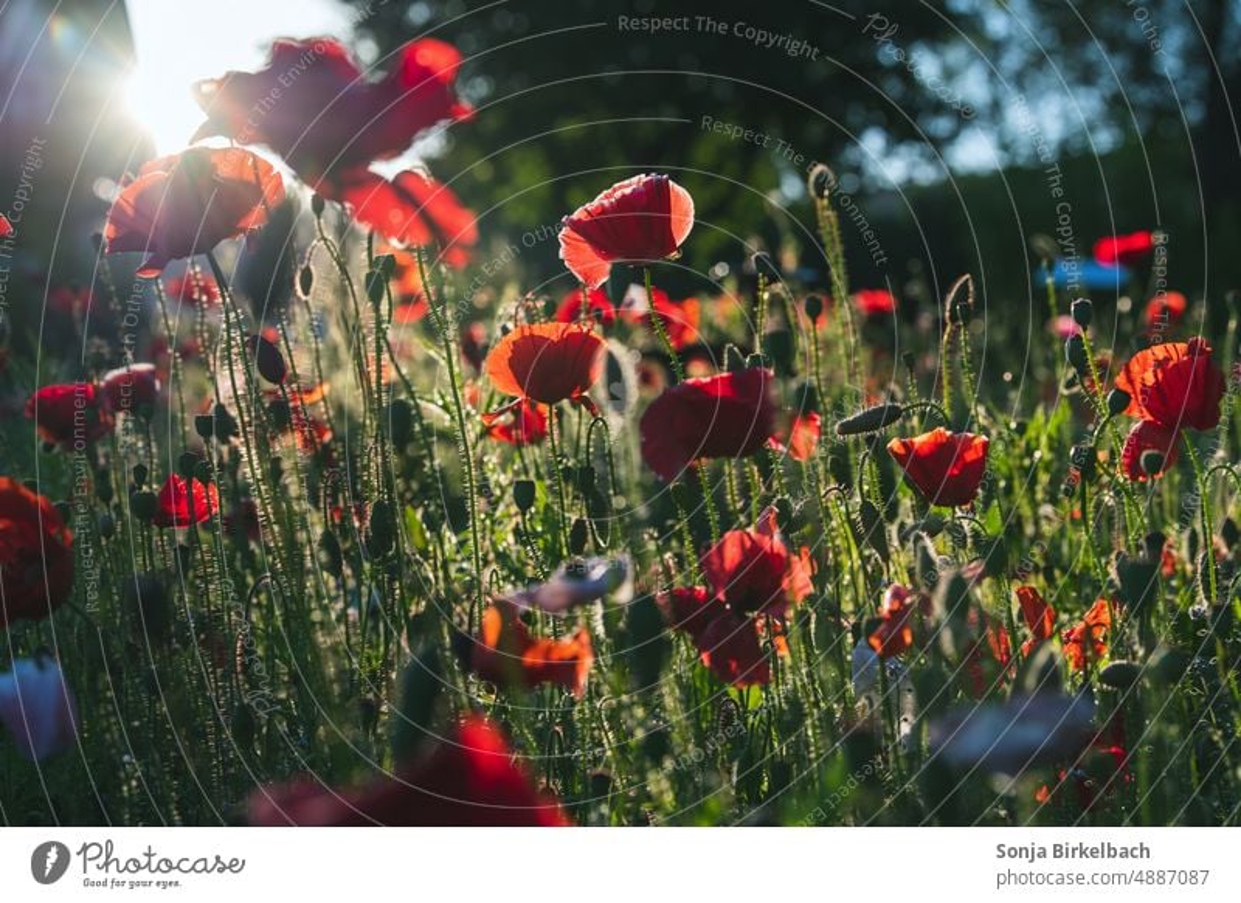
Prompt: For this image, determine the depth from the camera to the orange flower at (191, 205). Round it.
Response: 69 cm

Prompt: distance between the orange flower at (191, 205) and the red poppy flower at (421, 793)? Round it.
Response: 26 cm

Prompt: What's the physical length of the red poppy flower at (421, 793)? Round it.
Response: 8 cm

